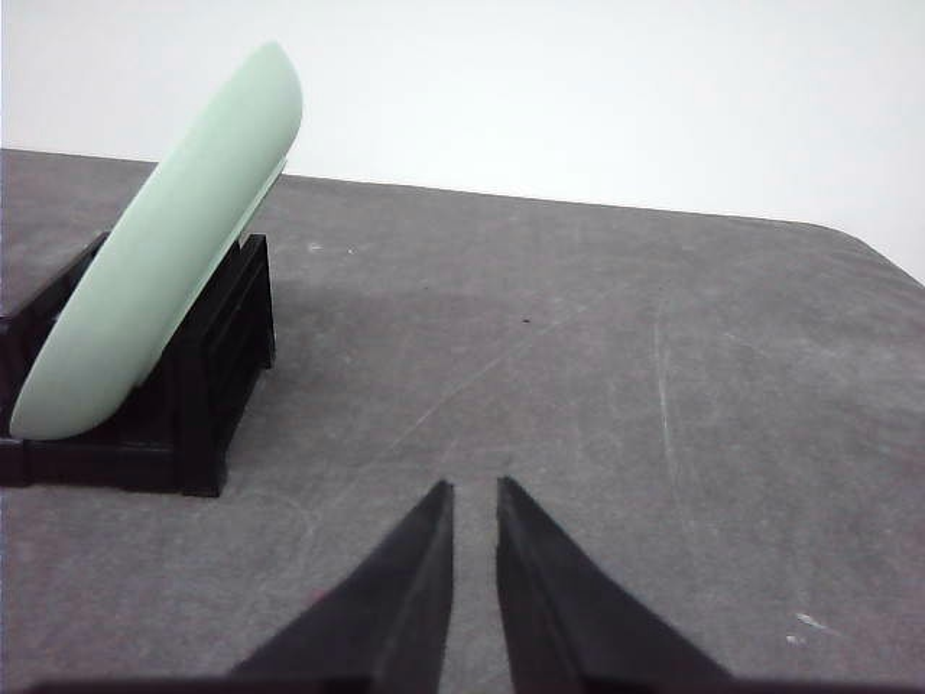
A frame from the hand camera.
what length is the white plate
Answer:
17.2 cm.
